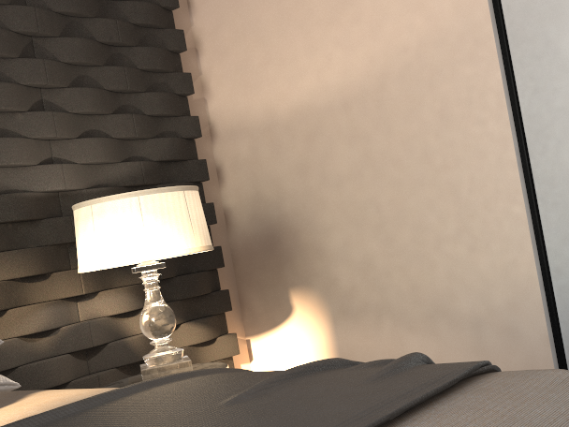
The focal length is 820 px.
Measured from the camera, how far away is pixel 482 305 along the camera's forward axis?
124 inches

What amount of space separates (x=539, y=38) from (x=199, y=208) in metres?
1.38

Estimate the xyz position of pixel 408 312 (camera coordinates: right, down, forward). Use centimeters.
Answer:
(51, 40, 335)

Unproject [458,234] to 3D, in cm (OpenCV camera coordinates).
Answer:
(68, 8, 319)

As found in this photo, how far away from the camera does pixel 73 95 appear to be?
323 cm

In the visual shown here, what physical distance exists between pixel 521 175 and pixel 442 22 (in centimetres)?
67

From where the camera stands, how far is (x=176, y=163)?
3.65 metres

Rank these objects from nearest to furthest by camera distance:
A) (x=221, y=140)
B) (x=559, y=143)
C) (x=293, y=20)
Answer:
(x=559, y=143) → (x=293, y=20) → (x=221, y=140)

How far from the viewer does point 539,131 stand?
3011 millimetres

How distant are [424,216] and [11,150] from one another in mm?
1573

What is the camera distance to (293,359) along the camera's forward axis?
3.74 meters

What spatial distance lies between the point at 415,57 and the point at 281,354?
1476mm

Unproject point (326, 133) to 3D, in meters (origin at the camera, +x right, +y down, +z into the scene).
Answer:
(0.18, -0.34, 3.53)

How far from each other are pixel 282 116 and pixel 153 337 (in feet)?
4.20

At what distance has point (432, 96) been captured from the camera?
321 cm

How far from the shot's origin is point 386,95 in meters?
3.34

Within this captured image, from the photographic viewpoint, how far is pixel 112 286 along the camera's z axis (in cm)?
326

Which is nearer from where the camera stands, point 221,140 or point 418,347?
point 418,347

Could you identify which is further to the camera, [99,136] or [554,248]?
[99,136]

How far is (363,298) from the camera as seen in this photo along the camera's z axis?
3.48 metres

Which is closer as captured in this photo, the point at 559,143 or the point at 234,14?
the point at 559,143

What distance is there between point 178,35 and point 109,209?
52.8 inches

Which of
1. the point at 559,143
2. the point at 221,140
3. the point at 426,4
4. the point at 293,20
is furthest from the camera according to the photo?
the point at 221,140
